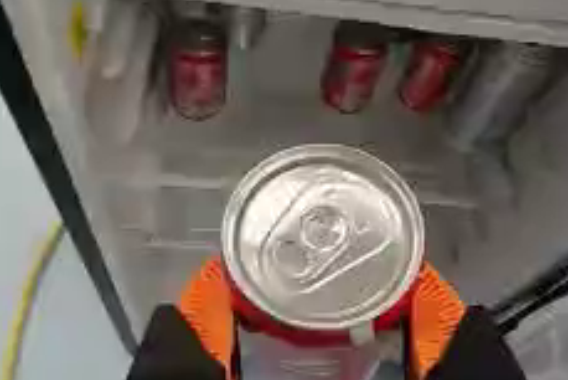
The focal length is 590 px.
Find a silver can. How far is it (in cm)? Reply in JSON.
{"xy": [326, 234], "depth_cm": 18.0}
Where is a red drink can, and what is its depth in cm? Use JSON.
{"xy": [197, 43], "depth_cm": 54.8}
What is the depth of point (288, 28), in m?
0.657
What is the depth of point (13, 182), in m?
0.955
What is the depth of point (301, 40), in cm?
66.3
